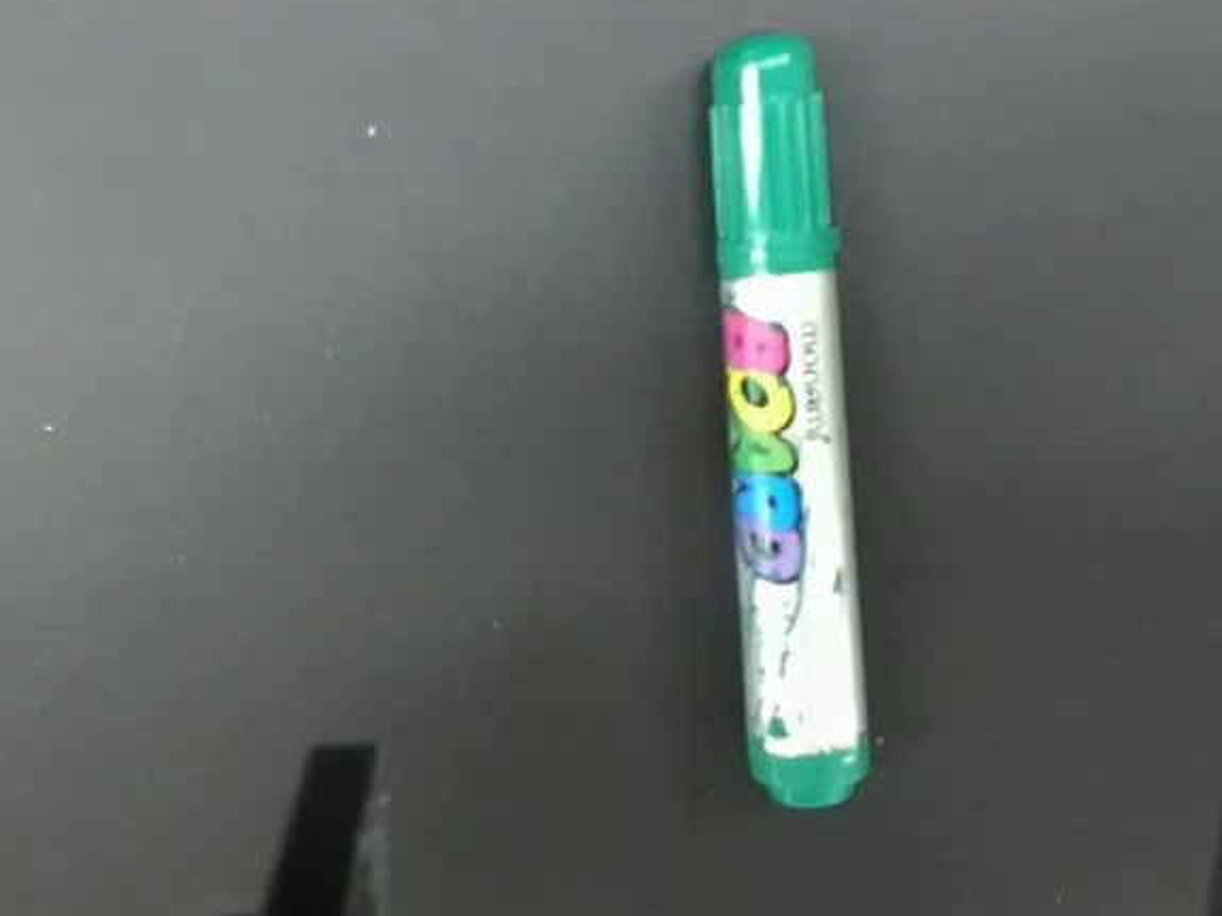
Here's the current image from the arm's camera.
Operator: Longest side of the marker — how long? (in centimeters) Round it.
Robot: 12 cm.
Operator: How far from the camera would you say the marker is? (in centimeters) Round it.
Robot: 23 cm.
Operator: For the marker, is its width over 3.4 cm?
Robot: No.
